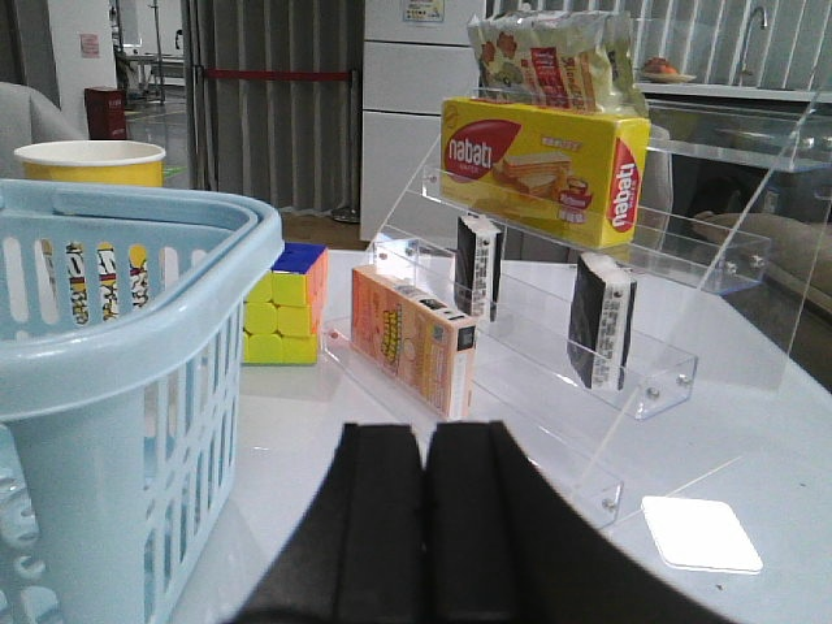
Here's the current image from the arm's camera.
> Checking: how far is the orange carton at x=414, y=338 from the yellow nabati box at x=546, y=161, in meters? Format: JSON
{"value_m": 0.172}
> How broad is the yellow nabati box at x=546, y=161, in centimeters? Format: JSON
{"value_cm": 9.0}
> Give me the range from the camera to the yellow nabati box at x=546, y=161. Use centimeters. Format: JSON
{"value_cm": 48.7}
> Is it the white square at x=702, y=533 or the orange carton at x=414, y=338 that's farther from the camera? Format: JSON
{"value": "orange carton"}
